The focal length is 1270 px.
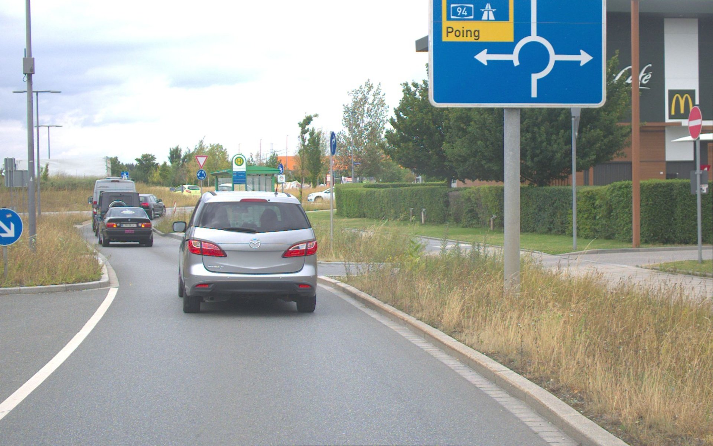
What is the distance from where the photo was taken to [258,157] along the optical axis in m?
46.4

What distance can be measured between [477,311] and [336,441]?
645 cm

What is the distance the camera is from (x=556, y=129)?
37.2 meters

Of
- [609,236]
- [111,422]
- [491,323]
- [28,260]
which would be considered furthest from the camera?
[609,236]

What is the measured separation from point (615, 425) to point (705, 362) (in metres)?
1.84

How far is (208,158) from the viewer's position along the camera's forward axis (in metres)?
71.5

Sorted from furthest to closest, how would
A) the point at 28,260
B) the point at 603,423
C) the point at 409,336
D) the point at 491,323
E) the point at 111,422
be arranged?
1. the point at 28,260
2. the point at 409,336
3. the point at 491,323
4. the point at 111,422
5. the point at 603,423

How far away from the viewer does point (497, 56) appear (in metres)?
17.6

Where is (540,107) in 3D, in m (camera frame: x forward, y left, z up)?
(17.67, -2.59, 1.53)

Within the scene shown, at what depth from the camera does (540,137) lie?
37025mm

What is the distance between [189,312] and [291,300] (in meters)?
1.28

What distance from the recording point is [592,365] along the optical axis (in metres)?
10.2

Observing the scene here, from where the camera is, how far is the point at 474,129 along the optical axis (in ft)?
129

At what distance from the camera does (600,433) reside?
789 centimetres

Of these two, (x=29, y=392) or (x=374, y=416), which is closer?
(x=374, y=416)

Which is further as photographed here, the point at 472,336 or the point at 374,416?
the point at 472,336

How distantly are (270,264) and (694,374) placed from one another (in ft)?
24.3

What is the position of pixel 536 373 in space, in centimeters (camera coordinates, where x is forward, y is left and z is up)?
(1034, -148, -125)

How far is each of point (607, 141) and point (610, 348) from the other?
93.9 feet

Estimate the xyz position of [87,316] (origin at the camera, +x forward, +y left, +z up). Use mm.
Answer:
(16520, 3468, -1269)

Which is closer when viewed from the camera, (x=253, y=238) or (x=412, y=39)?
(x=253, y=238)

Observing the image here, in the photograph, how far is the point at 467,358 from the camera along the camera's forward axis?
38.9 ft

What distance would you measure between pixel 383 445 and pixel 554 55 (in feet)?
35.3
